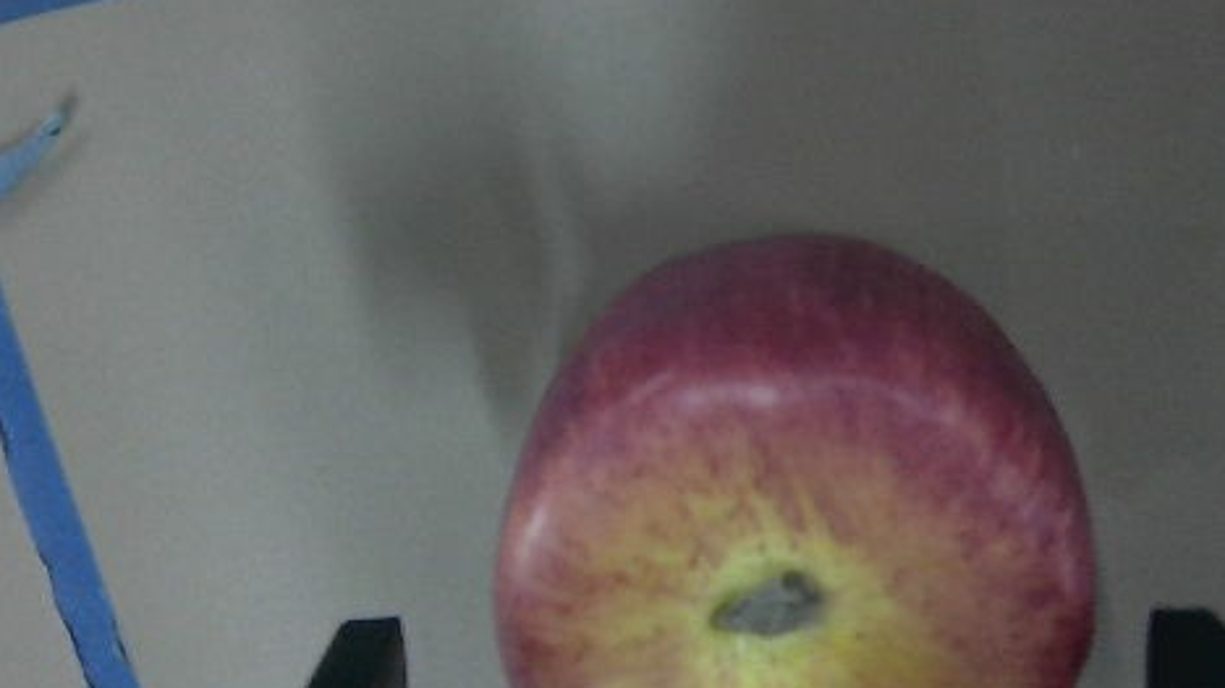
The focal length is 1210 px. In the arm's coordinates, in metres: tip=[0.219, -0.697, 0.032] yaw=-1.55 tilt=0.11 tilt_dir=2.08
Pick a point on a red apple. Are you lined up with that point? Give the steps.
Red apple: pixel (791, 587)
Where the gripper would land: (768, 641)
Error right in the picture ≈ 0.003 m
Error up in the picture ≈ 0.022 m
Picture right, in the arm's axes = (cos(yaw), sin(yaw)) = (cos(-1.55), sin(-1.55)) = (0.021, -1.000)
Picture up, in the arm's axes = (-sin(yaw), cos(yaw)) = (1.000, 0.021)
Move = error right · picture right + error up · picture up = 0.003 · (0.021, -1.000) + 0.022 · (1.000, 0.021) = (0.022, -0.003) m
New position = tip + move = (0.219, -0.697) + (0.022, -0.003) = (0.241, -0.700) m
Length of the move = √(0.022² + (-0.003)²) = 0.022 m
Lined up (within 0.02 m)? 0.022 ≥ 0.02, so no
